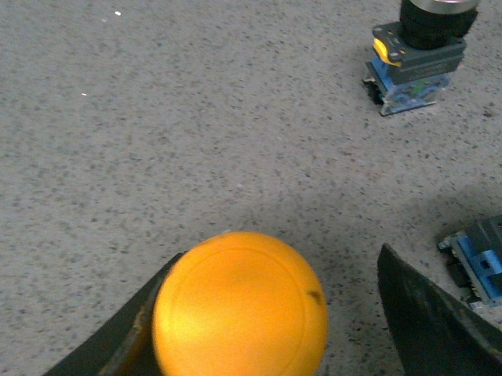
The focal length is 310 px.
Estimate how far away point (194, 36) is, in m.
0.225
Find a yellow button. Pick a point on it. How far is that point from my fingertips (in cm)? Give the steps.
Where the fingertips would meet: at (278, 258), depth ≈ 10.2 cm
Yellow button: at (238, 305), depth ≈ 6.6 cm
Ahead = object depth − fingertip depth = 6.6 − 10.2 = -3.6 cm
Right of the fingertips ≈ -1.1 cm
Down from the fingertips ≈ 0.2 cm
Straight-line distance = √(ahead² + right² + down²) = √((-3.6)² + (-1.1)² + 0.2²) = 3.8 cm
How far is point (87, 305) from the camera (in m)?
0.145
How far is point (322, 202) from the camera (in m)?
0.159
